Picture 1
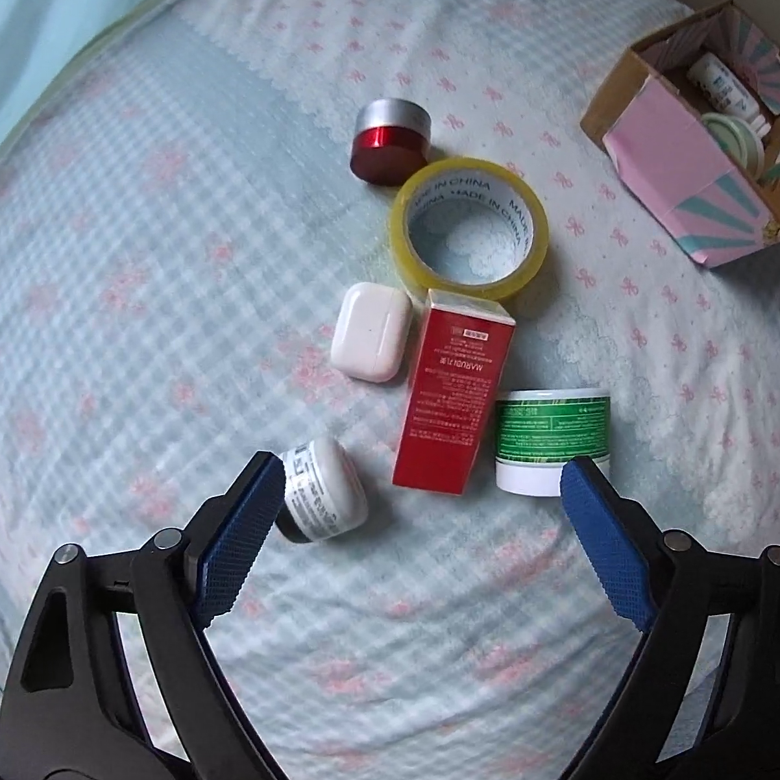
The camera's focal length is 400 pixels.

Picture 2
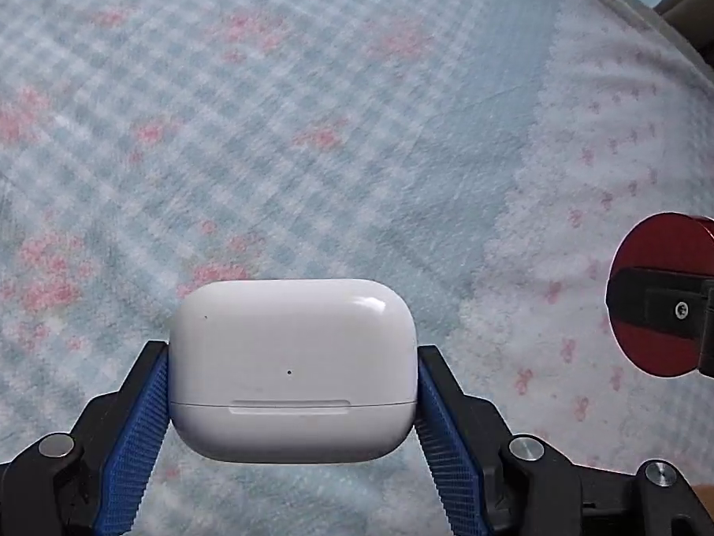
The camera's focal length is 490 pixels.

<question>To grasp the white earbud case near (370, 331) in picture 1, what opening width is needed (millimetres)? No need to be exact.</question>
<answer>Something like 45 mm.</answer>
